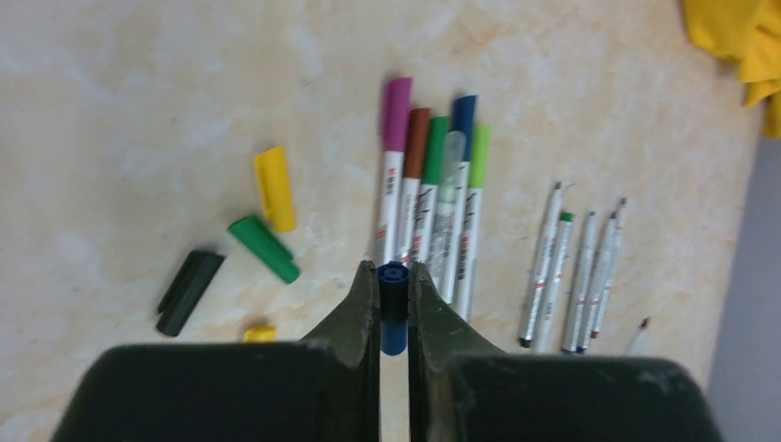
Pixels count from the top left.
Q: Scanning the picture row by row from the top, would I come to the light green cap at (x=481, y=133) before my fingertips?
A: Yes.
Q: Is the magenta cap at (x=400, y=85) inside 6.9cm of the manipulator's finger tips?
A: no
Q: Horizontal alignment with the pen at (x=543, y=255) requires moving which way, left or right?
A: I'd say right.
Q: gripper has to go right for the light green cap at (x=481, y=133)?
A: yes
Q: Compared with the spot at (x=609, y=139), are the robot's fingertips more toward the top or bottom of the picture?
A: The robot's fingertips are closer to the bottom edge than the spot at (x=609, y=139).
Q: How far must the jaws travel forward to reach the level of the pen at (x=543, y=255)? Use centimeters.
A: Around 10.0cm to go.
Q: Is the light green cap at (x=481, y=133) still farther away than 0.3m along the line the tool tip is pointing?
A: no
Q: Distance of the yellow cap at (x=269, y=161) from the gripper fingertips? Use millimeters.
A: The gap is 85mm.
